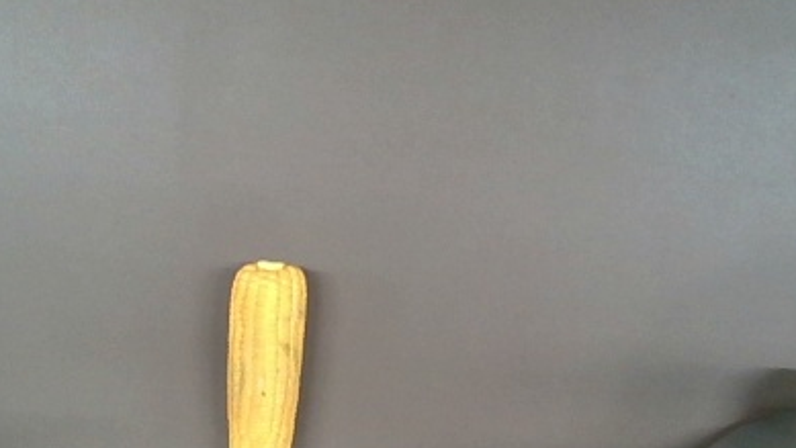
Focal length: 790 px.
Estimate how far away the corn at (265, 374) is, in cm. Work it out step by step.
Physical size ~ 4.8 cm
Opposite edges: (228, 373), (300, 376)
Size in the image = sqrt((300 - 228)**2 + (376 - 373)**2) = 72 px
Distance = focal length * physical size / size in the image = 790 * 4.8 / 72 = 52.7 cm
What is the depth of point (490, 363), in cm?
56.6
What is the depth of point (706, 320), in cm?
56.3
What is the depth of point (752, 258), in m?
0.557
